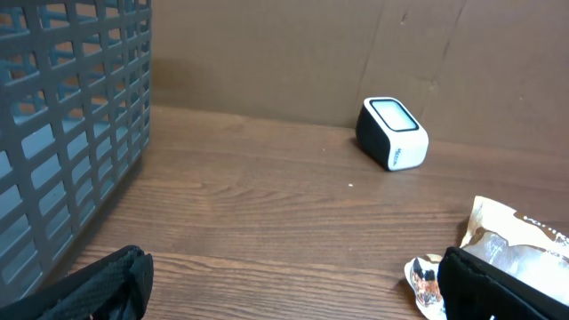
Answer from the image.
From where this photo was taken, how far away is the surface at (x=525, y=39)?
About 53.4 centimeters.
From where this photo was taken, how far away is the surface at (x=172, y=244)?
About 30.2 centimeters.
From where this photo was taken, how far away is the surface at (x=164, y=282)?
About 26.3 centimeters.
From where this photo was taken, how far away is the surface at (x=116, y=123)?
About 28.1 centimeters.
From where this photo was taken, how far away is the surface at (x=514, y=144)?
About 64.0 centimeters.
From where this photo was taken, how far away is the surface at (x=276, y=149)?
About 50.6 centimeters.
